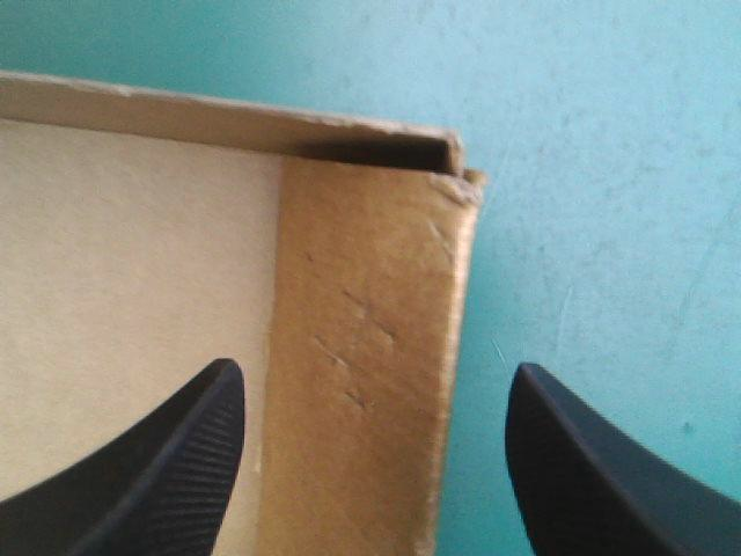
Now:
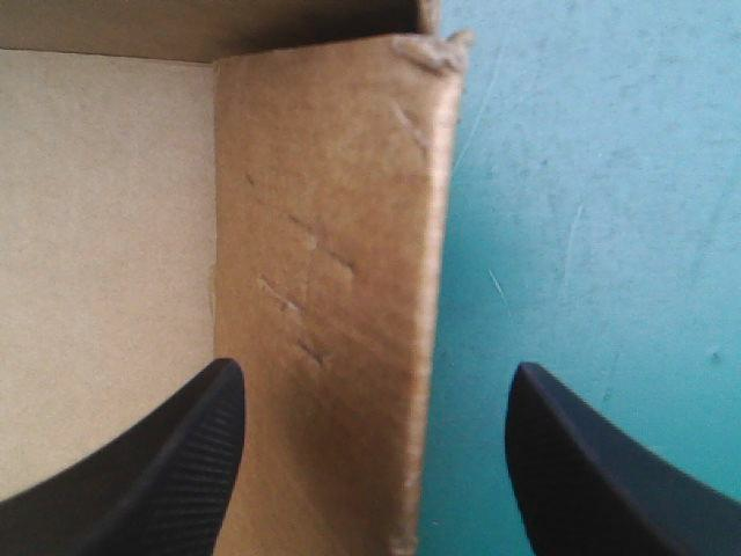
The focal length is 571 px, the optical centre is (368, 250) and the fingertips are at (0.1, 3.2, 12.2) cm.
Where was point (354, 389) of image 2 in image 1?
[390, 428]
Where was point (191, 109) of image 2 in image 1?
[253, 192]
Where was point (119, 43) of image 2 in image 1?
[189, 133]
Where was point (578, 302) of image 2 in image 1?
[568, 371]
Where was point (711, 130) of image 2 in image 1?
[682, 229]
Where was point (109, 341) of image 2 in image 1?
[160, 384]
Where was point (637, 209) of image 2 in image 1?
[619, 292]
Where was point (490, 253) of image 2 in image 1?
[493, 324]
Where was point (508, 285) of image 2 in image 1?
[509, 353]
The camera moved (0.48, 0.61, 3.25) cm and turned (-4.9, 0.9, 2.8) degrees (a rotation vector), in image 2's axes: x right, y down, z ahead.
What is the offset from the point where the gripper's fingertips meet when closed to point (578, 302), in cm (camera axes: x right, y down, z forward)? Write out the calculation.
Match in image 1: (568, 371)
Lens distortion: small
Corrected for the turn = (568, 371) rotated by (4.9, -0.9, -2.8) degrees = (560, 311)
Shift in x = 560 - 578 = -18 px
Pixels from centre = 560 - 368 = 192 px
Depth = (focal length * move right - pixels from centre * move ahead) / shift = (571 * 0.48 - 192 * 3.25) / (-18) = (274.08 - 624) / (-18) = -349.92 / (-18) = 19.4 cm
Right of the camera = (x - centre x) * depth / focal length = (578 - 368) * 19.4 / 571 = 7.1 cm
Down from the camera = (y - centre y) * depth / focal length = (302 - 250) * 19.4 / 571 = 1.8 cm
From the fingertips = (right, down, depth) - fingertips = (7.1, 1.8, 19.4) - (0.1, 3.2, 12.2) = (7.0, -1.4, 7.2) cm
Between the fingers? no
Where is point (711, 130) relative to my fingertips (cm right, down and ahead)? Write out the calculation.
Match in image 1: (682, 229)
Lens distortion: small
Corrected for the turn = (682, 229) rotated by (4.9, -0.9, -2.8) degrees = (670, 165)
Shift in x = 670 - 711 = -41 px
Pixels from centre = 670 - 368 = 302 px
Depth = (focal length * move right - pixels from centre * move ahead) / shift = (571 * 0.48 - 302 * 3.25) / (-41) = (274.08 - 981.5) / (-41) = -707.42 / (-41) = 17.3 cm
Right of the camera = (x - centre x) * depth / focal length = (711 - 368) * 17.3 / 571 = 10.4 cm
Down from the camera = (y - centre y) * depth / focal length = (130 - 250) * 17.3 / 571 = -3.6 cm
From the fingertips = (right, down, depth) - fingertips = (10.4, -3.6, 17.3) - (0.1, 3.2, 12.2) = (10.3, -6.8, 5.1) cm
Between the fingers? no
